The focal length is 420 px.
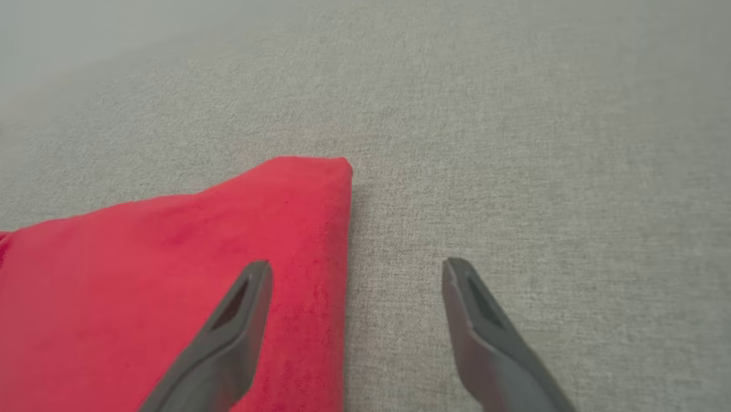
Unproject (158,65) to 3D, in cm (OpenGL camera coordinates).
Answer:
(-17.3, 11.8, -35.6)

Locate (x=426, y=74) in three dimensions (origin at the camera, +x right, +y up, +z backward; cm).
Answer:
(3.1, 6.6, -21.8)

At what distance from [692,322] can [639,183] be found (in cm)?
4.9

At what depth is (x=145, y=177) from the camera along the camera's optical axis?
0.237m

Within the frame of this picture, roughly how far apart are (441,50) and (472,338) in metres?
0.184

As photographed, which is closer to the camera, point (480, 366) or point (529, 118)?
point (480, 366)

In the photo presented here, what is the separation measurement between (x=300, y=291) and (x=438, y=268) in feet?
0.156

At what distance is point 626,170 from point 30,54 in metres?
1.113

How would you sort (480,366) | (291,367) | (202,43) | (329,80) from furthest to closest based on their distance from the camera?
1. (202,43)
2. (329,80)
3. (291,367)
4. (480,366)

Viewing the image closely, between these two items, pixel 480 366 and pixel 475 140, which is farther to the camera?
pixel 475 140

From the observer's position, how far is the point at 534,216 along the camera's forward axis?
14.6 centimetres

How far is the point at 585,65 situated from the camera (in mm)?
189

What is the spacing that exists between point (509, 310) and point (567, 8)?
0.174 meters

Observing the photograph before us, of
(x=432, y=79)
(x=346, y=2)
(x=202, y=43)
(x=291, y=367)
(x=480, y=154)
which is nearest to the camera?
(x=291, y=367)

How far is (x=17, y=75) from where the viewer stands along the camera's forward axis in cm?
92.5

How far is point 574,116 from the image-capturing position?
171mm

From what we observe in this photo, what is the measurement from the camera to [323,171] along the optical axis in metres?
0.167

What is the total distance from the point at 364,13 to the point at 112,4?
25.90 inches

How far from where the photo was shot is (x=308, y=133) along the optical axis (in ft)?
0.704

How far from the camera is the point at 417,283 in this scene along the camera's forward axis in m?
0.143

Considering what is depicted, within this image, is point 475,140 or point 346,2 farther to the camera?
point 346,2

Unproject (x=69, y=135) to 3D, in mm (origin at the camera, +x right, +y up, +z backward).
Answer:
(-224, 53, -315)

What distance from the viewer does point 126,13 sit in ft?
2.439
